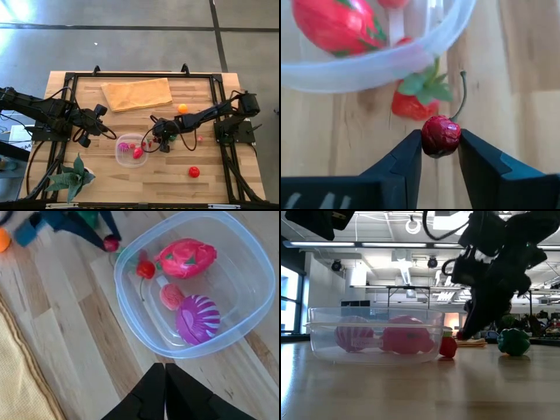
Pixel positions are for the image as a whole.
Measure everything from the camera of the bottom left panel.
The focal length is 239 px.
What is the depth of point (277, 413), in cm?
23.9
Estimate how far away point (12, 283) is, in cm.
37.3
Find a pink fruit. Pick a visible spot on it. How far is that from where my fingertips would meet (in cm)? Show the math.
Where the fingertips would meet: pixel (168, 375), depth: about 11.0 cm
Pink fruit: pixel (186, 258), depth: about 27.3 cm
Forward = object depth - fingertip depth = 27.3 - 11.0 = 16.3 cm
Right of the fingertips: about 3.6 cm
Down from the fingertips: about -10.7 cm
Total distance = sqrt(forward^2 + right^2 + down^2) = sqrt(16.3^2 + 3.6^2 + (-10.7)^2) = 19.8 cm
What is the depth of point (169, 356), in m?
0.281
